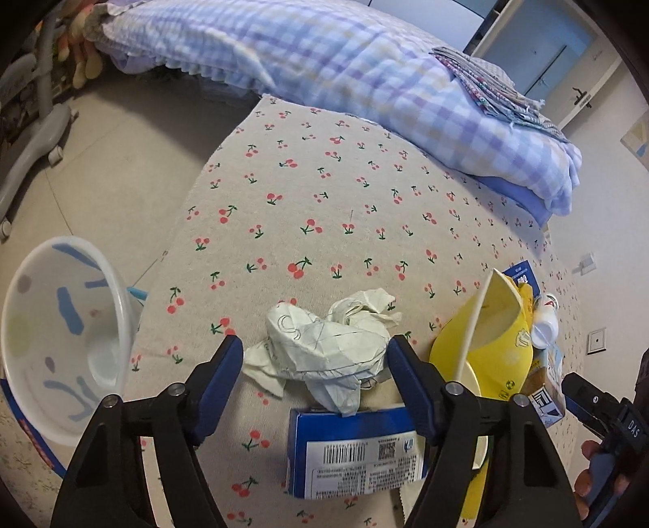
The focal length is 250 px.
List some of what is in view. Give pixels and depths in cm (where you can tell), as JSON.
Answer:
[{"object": "yellow paper cup", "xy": [487, 345], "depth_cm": 12.7}, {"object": "blue box", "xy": [353, 451], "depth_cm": 11.4}, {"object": "grey wheeled stand", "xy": [37, 134]}, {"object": "crumpled white paper", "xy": [325, 345], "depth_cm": 10.8}, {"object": "white bin", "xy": [61, 333]}, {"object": "cherry-print bed sheet", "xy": [325, 195], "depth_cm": 20.7}]

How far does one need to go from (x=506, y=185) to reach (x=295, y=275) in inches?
13.09

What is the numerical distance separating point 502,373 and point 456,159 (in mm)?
264

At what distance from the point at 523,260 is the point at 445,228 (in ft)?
0.545

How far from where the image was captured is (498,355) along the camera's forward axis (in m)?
0.123

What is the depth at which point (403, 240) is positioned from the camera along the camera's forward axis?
21.1cm

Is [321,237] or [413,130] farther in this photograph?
[413,130]

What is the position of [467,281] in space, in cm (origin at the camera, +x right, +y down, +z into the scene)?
(14.8, 0.7, 21.8)

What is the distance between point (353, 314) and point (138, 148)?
2.547ft

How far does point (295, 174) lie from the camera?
211 millimetres

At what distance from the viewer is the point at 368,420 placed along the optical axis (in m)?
0.123

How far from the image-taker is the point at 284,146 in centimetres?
22.5

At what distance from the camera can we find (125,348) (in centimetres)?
13.1

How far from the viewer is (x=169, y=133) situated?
56.8 cm

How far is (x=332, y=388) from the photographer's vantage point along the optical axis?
11.3cm

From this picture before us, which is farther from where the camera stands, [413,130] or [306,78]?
[306,78]

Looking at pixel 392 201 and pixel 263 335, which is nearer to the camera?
pixel 263 335

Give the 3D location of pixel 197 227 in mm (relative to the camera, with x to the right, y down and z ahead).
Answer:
(-93, -36, 174)
